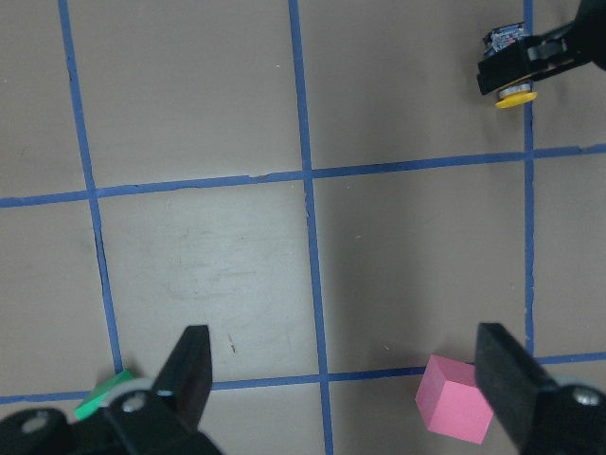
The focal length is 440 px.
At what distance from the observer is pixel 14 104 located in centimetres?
47.2

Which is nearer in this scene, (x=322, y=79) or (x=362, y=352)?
(x=322, y=79)

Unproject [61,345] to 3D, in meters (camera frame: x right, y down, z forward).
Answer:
(-0.291, 0.139, 0.515)

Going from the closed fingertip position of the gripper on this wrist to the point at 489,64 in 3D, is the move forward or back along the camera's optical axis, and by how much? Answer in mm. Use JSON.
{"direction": "forward", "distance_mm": 239}

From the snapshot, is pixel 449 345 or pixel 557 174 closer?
pixel 557 174

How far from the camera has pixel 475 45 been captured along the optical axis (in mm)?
460

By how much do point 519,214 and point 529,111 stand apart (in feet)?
0.362

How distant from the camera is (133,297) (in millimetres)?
505

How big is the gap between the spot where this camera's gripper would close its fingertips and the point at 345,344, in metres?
0.366

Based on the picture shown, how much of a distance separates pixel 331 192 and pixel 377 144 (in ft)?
0.233

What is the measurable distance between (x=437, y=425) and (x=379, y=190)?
9.94 inches

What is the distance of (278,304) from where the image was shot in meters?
0.505

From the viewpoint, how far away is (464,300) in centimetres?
50.1

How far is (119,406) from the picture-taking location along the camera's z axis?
0.096 meters

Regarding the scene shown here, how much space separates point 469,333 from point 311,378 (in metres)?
0.190

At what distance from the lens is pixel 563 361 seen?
51.1 cm

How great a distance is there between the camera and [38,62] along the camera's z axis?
466mm

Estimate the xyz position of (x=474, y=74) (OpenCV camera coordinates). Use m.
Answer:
(0.172, -0.159, 0.464)

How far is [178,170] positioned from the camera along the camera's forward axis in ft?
1.581

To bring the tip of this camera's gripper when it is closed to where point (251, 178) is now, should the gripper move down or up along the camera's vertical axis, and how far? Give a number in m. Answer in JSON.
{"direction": "up", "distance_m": 0.090}

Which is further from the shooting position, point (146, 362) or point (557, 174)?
point (146, 362)

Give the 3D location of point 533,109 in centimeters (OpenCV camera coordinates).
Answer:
(23.6, -12.3, 46.9)

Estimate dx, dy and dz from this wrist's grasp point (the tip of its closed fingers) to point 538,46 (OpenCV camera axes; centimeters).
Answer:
(16.2, -17.5, 17.7)

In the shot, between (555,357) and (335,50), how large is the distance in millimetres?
425

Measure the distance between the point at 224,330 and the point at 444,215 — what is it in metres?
0.280
